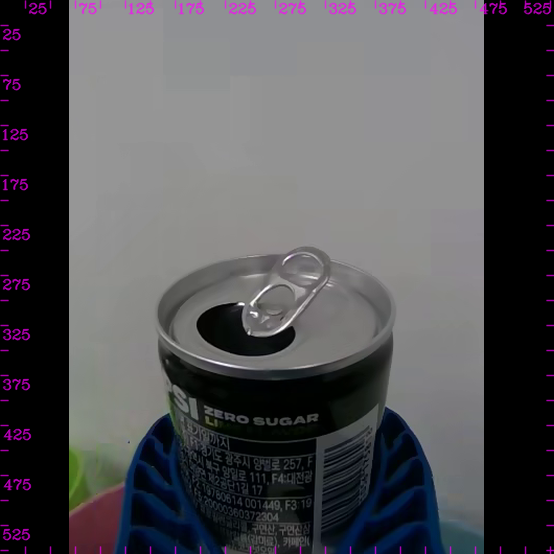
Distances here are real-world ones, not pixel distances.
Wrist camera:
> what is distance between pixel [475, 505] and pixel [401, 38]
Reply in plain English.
Close to 292 millimeters.
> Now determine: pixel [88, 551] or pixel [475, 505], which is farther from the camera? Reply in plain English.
Pixel [88, 551], it's more distant.
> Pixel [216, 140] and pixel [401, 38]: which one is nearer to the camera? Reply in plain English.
The closer one is pixel [401, 38].
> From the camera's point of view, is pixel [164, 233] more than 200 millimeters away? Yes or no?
Yes.
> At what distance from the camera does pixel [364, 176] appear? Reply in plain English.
248 millimeters, roughly.
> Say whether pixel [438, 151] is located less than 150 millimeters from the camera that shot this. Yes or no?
No.
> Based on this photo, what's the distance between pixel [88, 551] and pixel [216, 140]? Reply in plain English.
About 321 millimeters.
